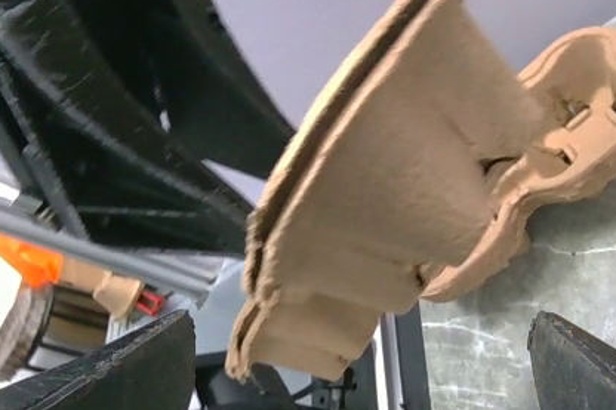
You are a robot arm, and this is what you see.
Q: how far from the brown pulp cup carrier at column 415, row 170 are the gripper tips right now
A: About 0.041 m straight-line.
